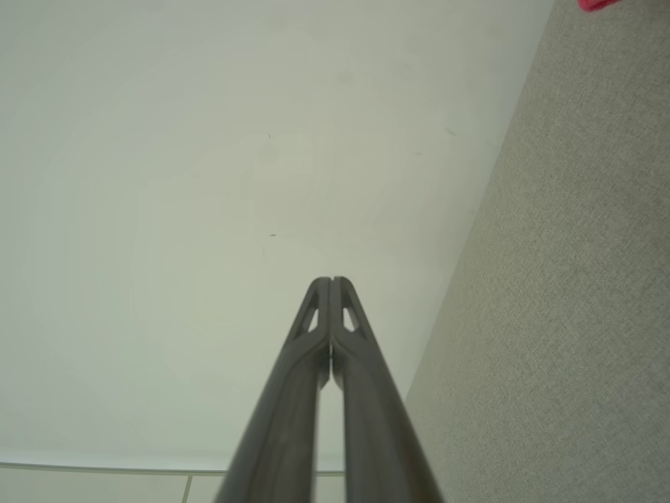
Query: Between the point at 63,153 and the point at 634,363, which is at greater depth?
Result: The point at 63,153.
Query: what is distance of the point at 485,19 to the camera
[inches]
Result: 14.1 inches.
Query: Tell me which of the point at 613,19 and the point at 45,477 sits nearer to the lens.
Result: The point at 613,19.
Query: Determine whether the point at 33,474 is positioned at a distance of less than 20 inches from the camera. Yes or no?
Result: No.
